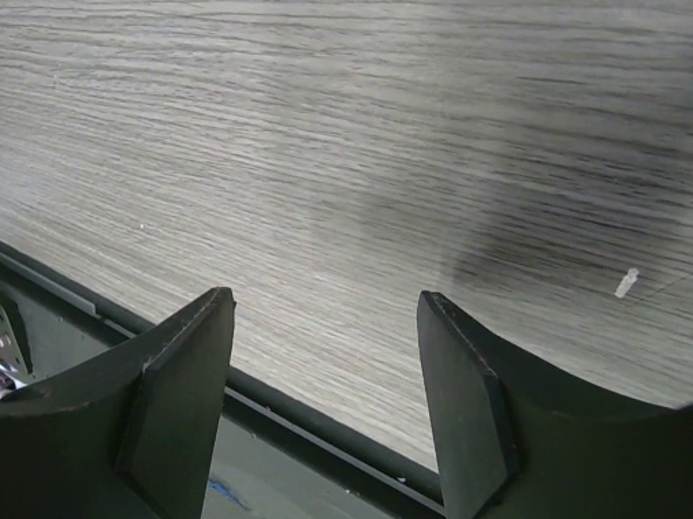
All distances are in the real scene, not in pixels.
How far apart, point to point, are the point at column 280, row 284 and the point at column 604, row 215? about 4.5 inches
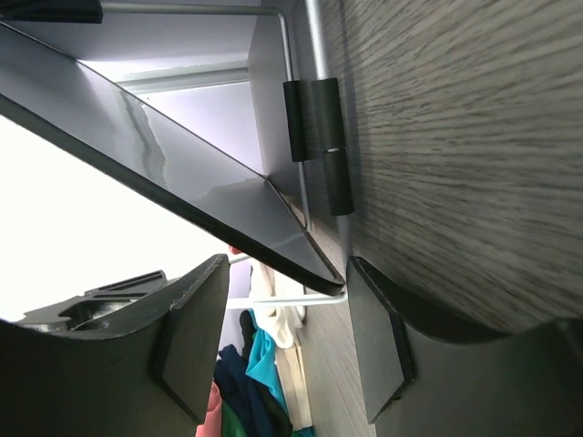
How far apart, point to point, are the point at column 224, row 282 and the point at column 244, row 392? about 18.2 inches
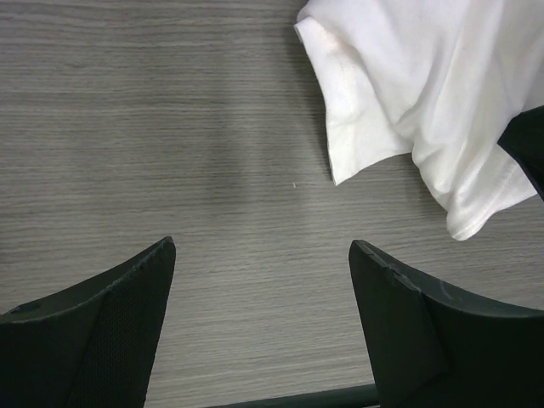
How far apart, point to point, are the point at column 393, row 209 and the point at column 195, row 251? about 5.7 inches
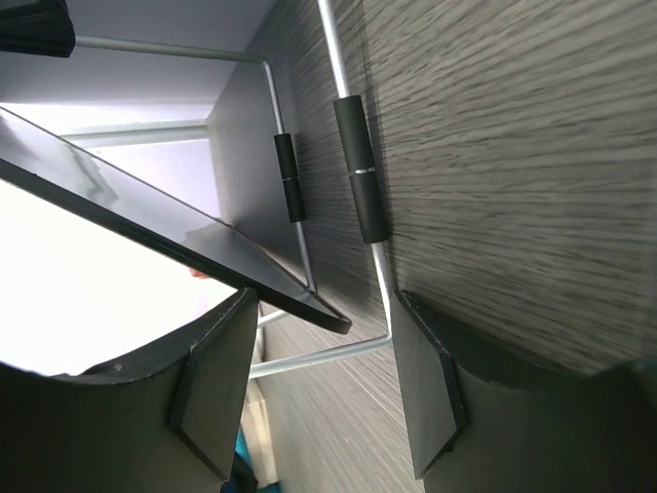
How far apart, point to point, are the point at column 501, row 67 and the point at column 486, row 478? about 3.3 inches
